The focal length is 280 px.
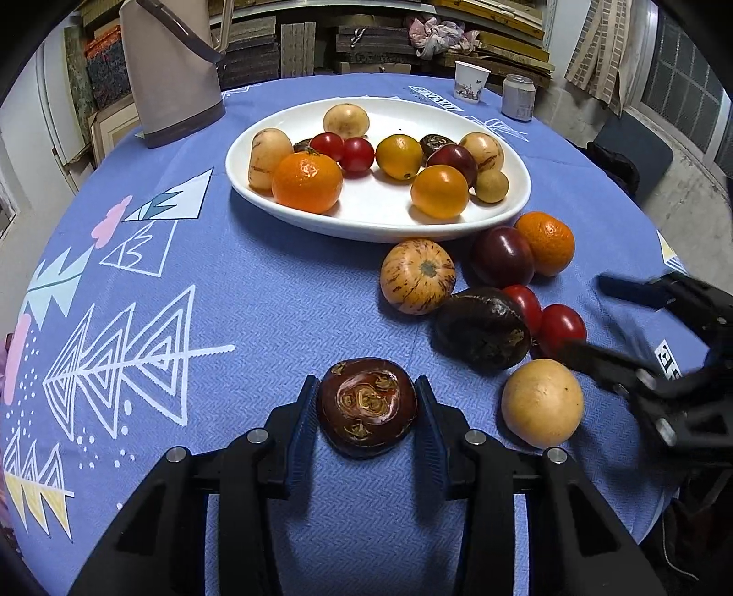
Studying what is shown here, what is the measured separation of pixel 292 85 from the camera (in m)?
0.426

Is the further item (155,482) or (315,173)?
(315,173)

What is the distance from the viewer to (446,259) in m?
0.138

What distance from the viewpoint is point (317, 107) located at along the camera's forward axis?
25.7cm

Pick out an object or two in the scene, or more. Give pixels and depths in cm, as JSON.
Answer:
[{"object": "dark brown fruit", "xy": [367, 407], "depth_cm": 10.3}, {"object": "desk", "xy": [275, 298], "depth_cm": 15.3}, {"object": "white plate", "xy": [380, 225], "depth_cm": 13.5}]

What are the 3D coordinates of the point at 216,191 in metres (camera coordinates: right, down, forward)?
(-0.139, -0.110, 0.213)

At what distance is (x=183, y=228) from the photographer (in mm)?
186

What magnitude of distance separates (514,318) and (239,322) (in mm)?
137

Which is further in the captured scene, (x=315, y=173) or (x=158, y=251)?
(x=158, y=251)

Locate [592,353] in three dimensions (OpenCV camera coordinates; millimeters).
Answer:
(106, 20, 101)

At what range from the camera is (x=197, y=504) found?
5.5 cm

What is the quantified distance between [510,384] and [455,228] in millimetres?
83

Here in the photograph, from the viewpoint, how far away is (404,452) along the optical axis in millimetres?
113

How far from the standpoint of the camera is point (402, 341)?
5.63 inches

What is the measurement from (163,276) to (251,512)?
17.7 centimetres

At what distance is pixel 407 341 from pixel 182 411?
4.85 inches

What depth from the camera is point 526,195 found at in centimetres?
16.9

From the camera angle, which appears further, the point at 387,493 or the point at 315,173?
the point at 315,173
